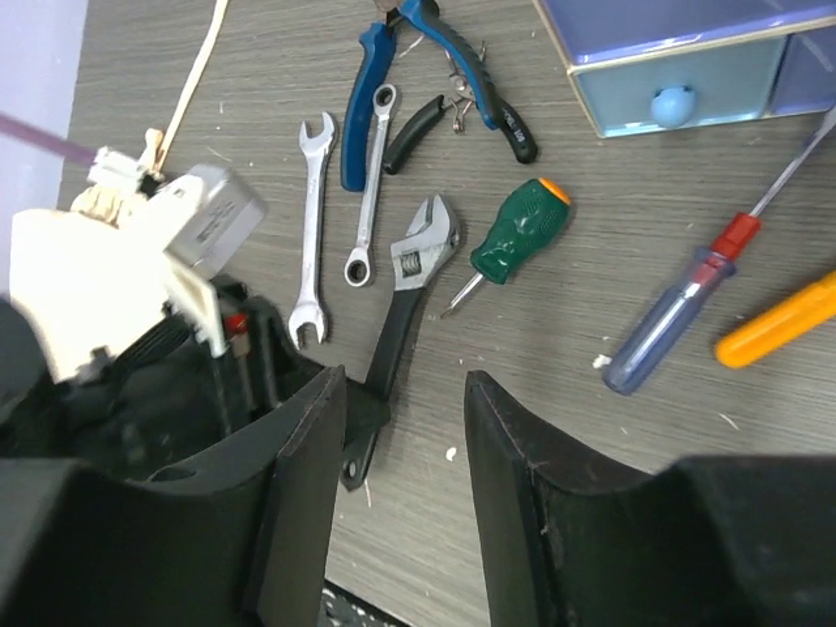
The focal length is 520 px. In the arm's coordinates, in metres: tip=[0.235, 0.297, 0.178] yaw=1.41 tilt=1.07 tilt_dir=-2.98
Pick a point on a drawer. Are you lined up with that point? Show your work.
Drawer: at (712, 85)
Spot straight below the gripper: (551, 378)
Offset right in the image ≈ 0.087 m
Offset up in the image ≈ 0.125 m
Image right, in the arm's axes = (cos(yaw), sin(yaw)) = (cos(1.41), sin(1.41)) = (0.160, 0.987)
Image up, in the arm's axes = (-sin(yaw), cos(yaw)) = (-0.987, 0.160)
Move = offset right × image right + offset up × image up = 0.087 × (0.160, 0.987) + 0.125 × (-0.987, 0.160) = (-0.109, 0.106) m
Goal = tip + move = (0.235, 0.297) + (-0.109, 0.106) = (0.126, 0.403) m
Length of the move = √((-0.109)² + 0.106²) = 0.152 m
Lined up (within 0.02 m)? 0.152 ≥ 0.02, so no
